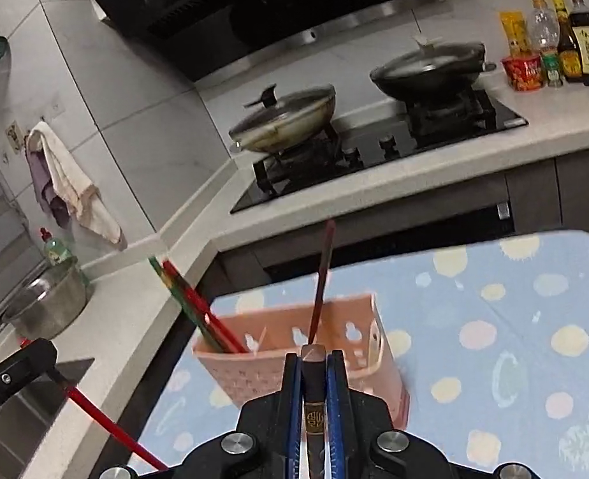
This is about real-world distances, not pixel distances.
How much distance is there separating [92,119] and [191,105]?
1.624ft

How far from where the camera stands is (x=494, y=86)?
1096mm

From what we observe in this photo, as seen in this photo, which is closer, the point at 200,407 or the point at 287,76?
the point at 200,407

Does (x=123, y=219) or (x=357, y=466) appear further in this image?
(x=123, y=219)

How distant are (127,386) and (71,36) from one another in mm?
839

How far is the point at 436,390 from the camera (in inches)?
15.00

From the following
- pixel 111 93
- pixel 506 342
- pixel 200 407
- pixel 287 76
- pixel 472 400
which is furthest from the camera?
pixel 287 76

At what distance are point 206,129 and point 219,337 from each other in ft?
3.540

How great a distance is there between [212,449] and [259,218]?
832mm

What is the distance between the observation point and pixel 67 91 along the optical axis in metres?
0.804

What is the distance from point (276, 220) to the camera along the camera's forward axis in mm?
866

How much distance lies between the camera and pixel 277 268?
3.103 ft

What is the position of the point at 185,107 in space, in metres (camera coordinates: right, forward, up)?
(-0.365, 1.241, 0.444)

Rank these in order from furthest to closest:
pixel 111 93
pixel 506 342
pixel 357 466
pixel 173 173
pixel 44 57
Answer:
1. pixel 173 173
2. pixel 111 93
3. pixel 44 57
4. pixel 506 342
5. pixel 357 466

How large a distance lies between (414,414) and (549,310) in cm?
20.8

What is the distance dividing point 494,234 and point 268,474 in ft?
2.794

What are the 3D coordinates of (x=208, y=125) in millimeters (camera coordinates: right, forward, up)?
(-309, 1359, 411)

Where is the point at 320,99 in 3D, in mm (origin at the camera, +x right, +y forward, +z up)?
(65, 982, 363)

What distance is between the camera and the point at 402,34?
1.117 metres

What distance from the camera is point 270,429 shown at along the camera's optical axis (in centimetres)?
8.2

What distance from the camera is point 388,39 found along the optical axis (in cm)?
113.7

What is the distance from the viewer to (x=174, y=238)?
1001 mm

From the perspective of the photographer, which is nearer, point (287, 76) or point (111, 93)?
point (111, 93)
